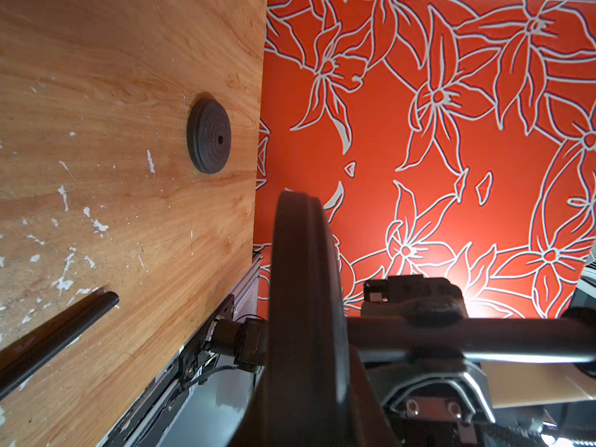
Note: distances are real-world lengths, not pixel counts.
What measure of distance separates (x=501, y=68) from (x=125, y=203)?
0.832m

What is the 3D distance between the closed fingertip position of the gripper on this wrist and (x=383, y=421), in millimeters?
37

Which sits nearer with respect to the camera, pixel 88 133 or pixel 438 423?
pixel 438 423

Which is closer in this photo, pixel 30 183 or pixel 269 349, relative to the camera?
pixel 269 349

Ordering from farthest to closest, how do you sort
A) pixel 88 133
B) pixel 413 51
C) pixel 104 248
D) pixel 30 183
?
pixel 413 51, pixel 104 248, pixel 88 133, pixel 30 183

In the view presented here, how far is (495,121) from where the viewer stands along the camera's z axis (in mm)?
615

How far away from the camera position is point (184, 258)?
1.358 feet

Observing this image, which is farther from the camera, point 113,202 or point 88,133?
point 113,202

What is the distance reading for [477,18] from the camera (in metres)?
0.572

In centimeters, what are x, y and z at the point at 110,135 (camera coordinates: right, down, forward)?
(-18.5, -8.3, 25.8)

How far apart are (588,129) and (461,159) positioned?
0.299m

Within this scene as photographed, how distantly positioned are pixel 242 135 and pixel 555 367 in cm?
56.7

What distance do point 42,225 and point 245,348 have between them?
1.297 ft

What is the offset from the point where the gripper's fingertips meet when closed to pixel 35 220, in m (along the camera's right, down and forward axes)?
(-0.212, -0.050, 0.113)

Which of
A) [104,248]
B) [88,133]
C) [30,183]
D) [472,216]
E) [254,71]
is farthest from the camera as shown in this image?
[472,216]

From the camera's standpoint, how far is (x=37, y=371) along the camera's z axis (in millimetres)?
230

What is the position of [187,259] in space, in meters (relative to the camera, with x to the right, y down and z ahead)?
(-0.180, 0.054, 0.423)

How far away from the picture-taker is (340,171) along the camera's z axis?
0.723m

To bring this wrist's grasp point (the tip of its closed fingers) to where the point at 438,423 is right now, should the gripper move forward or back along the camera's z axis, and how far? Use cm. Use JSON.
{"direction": "back", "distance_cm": 1.7}

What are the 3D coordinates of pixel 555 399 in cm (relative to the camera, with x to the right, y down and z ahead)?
(16.5, 10.6, 15.3)

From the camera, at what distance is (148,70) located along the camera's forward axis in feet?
0.946

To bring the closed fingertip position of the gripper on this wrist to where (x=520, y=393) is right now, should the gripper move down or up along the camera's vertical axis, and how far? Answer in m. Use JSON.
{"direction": "down", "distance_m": 0.061}

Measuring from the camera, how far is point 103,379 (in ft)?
0.982

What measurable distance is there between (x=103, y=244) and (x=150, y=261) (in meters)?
0.075

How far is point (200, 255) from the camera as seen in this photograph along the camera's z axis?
0.464 m

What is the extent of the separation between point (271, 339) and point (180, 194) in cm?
36.3

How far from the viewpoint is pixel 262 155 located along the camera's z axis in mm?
758
